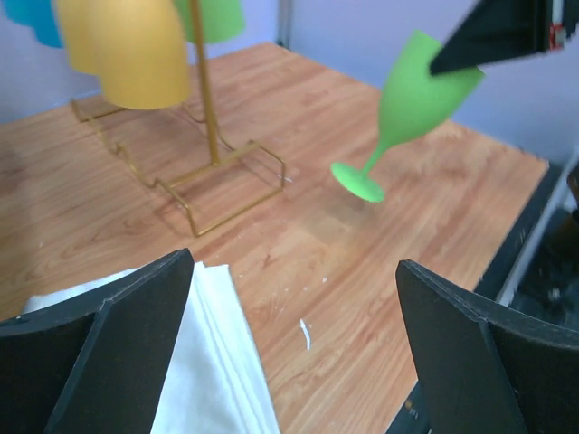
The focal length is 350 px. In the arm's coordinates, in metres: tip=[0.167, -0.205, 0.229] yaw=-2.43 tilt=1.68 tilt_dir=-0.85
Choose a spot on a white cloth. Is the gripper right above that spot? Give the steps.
White cloth: at (215, 393)
Where the gripper would land: (275, 420)
Offset right in the picture: about -0.051 m
Offset up in the picture: about 0.014 m
Picture right, in the arm's axes = (cos(yaw), sin(yaw)) = (cos(-2.43), sin(-2.43)) = (-0.757, -0.653)
Picture up, in the arm's axes = (-sin(yaw), cos(yaw)) = (0.653, -0.757)
Move = offset right * picture right + offset up * picture up = -0.051 * (-0.757, -0.653) + 0.014 * (0.653, -0.757) = (0.048, 0.023) m
Goal = tip + move = (0.167, -0.205) + (0.048, 0.023) = (0.215, -0.182) m
Length of the move = sqrt(0.048^2 + 0.023^2) = 0.053 m
Lined up (within 0.02 m)? 0.053 >= 0.02, so no
